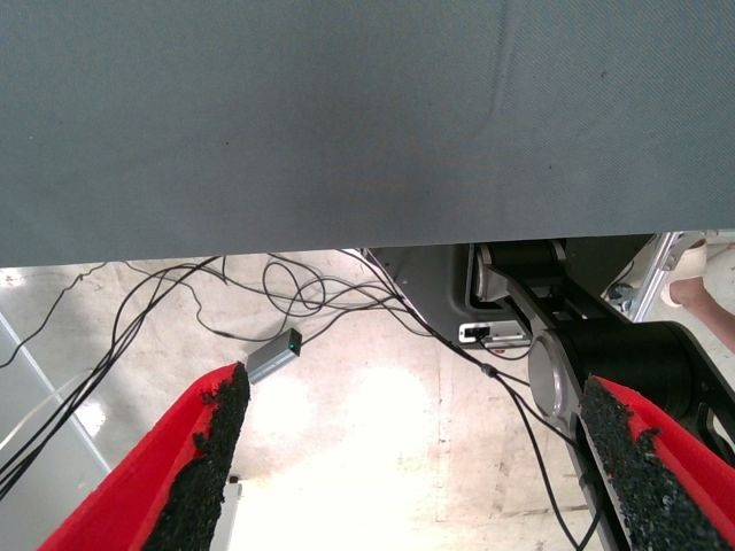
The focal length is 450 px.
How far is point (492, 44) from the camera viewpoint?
188 millimetres

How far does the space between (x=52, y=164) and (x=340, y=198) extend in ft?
0.445

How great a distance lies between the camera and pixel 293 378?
1.607 metres

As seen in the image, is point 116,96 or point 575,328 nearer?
point 116,96

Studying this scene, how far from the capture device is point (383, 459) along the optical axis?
192.7 cm

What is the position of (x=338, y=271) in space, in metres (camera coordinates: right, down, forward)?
(-0.110, -0.026, 1.338)

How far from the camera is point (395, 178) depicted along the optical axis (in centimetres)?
22.1

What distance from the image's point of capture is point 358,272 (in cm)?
134.6

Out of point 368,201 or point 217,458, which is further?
point 368,201

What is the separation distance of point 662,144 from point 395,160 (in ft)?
0.430

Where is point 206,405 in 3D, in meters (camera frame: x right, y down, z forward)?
(-0.030, 0.022, 0.078)

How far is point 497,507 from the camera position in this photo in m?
2.204

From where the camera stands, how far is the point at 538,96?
0.660 ft

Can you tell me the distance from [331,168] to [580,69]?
12.0cm

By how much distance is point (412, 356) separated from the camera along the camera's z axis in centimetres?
156.4

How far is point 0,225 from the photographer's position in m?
0.223

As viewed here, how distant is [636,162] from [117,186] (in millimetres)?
256

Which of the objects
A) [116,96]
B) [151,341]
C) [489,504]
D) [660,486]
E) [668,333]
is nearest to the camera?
[660,486]

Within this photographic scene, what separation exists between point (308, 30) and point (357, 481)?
2.103 m

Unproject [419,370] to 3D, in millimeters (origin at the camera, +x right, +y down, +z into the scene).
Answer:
(160, 324, 1605)

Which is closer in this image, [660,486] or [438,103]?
[660,486]

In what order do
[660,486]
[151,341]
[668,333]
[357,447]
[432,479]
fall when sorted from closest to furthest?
[660,486], [668,333], [151,341], [357,447], [432,479]
